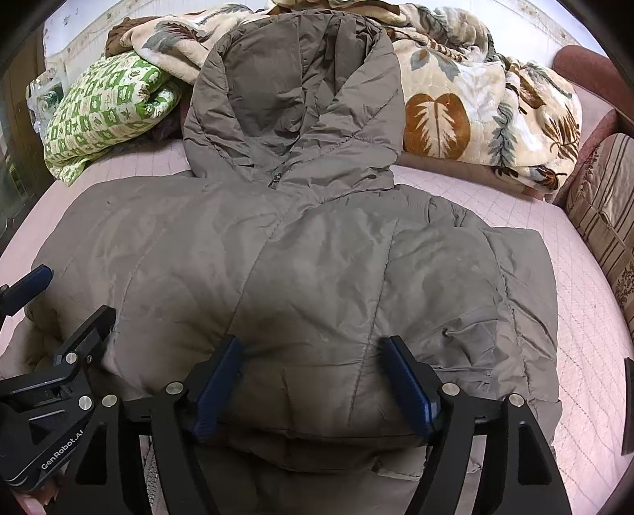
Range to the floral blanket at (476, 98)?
About 26.5 cm
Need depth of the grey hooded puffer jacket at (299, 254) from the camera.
About 12.9 cm
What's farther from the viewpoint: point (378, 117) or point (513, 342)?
Point (378, 117)
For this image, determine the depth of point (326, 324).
About 10.6 cm
